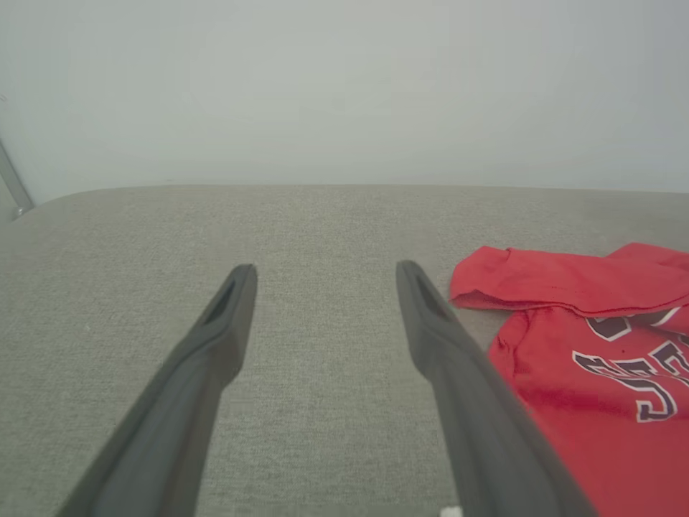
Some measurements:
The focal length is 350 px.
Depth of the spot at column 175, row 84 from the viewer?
0.542 metres.

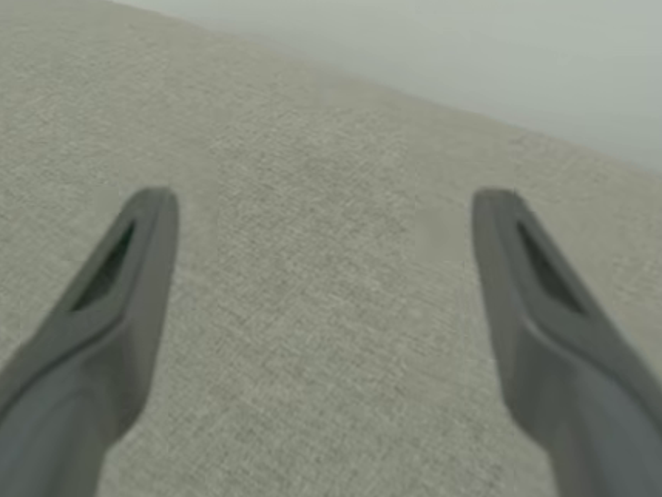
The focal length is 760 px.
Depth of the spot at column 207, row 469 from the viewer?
0.230 metres.

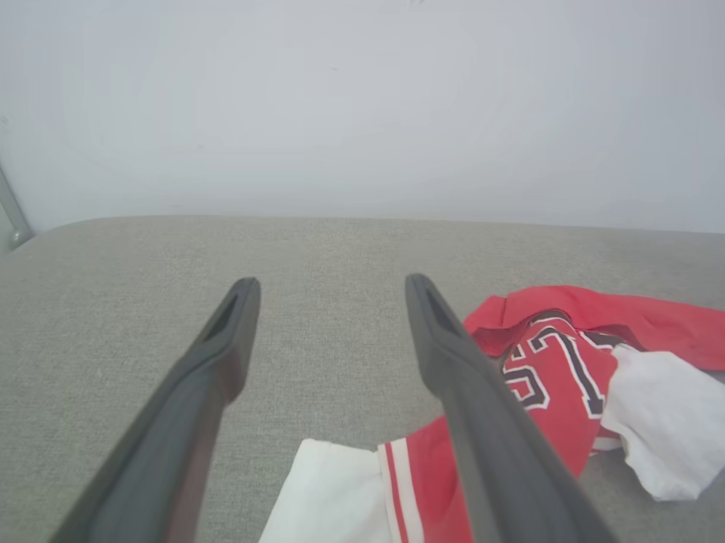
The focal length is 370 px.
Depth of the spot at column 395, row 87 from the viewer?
0.551 metres.

